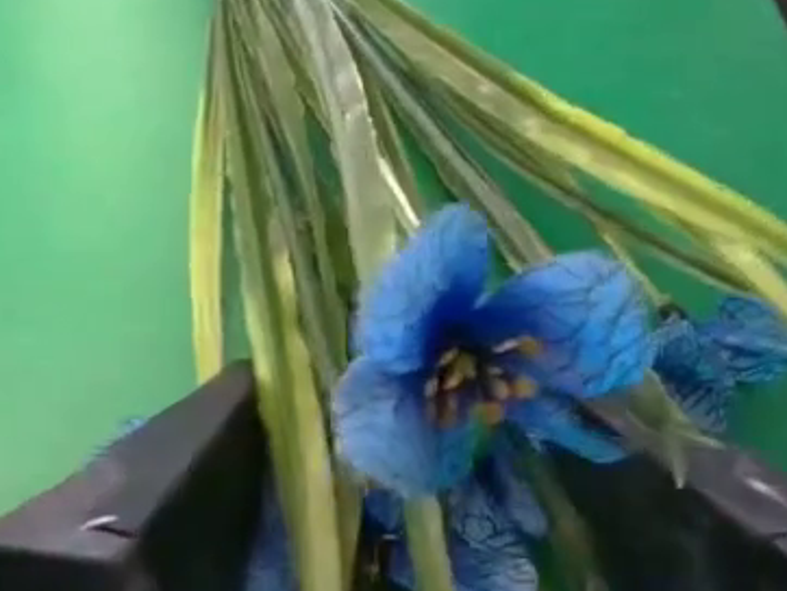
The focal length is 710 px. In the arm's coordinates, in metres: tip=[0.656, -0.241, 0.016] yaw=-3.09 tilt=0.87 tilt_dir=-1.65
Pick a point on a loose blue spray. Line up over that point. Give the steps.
Loose blue spray: at (472, 359)
Spot straight below the gripper: (402, 400)
Error right in the picture ≈ 0.002 m
Error up in the picture ≈ -0.005 m (measured parallel to the ground, though from here the point appears above the landing spot)
Picture right, in the arm's axes = (cos(yaw), sin(yaw)) = (cos(-3.09), sin(-3.09)) = (-0.999, -0.052)
Picture up, in the arm's axes = (-sin(yaw), cos(yaw)) = (0.052, -0.999)
Move = error right · picture right + error up · picture up = 0.002 · (-0.999, -0.052) + (-0.005) · (0.052, -0.999) = (-0.002, 0.005) m
Target = tip + move = (0.656, -0.241) + (-0.002, 0.005) = (0.654, -0.236) m
Length of the move = √((-0.002)² + 0.005²) = 0.005 m
Lined up before the move (within 0.02 m)? 0.005 < 0.02, so yes
